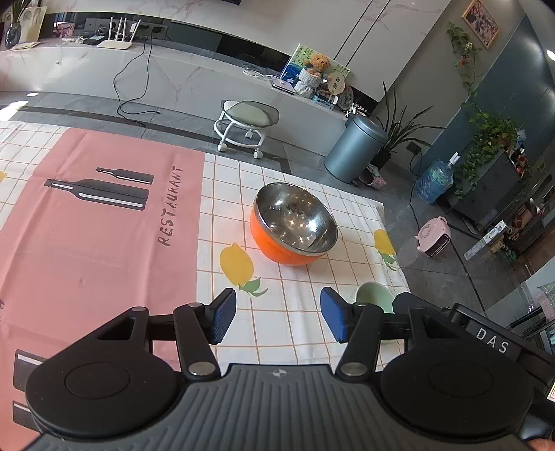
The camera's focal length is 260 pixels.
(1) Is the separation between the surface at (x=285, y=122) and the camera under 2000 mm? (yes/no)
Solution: yes
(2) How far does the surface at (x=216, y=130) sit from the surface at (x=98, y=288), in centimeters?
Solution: approx. 108.3 cm
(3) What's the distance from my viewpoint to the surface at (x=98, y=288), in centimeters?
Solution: approx. 22.6 cm
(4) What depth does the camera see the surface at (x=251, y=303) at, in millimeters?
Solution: approx. 307 mm
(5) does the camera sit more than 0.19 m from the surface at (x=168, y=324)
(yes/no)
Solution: no
